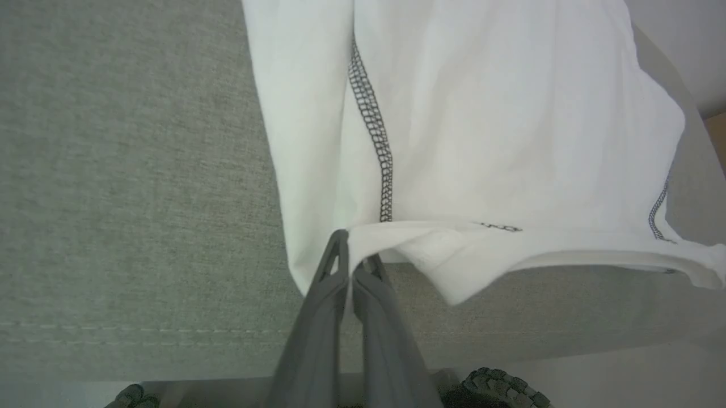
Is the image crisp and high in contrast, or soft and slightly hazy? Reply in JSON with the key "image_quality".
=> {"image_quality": "soft and slightly hazy"}
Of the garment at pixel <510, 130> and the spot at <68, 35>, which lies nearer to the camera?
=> spot at <68, 35>
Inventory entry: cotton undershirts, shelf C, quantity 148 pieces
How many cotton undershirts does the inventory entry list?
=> The entry lists 148 pieces.
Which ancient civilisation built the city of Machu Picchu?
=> The Inca
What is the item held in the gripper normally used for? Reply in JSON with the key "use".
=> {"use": "being worn as clothing"}
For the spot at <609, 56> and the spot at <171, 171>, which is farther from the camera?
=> spot at <609, 56>
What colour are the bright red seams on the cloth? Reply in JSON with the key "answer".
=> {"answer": "The seams are not bright red; their stitching is dark grey or black."}
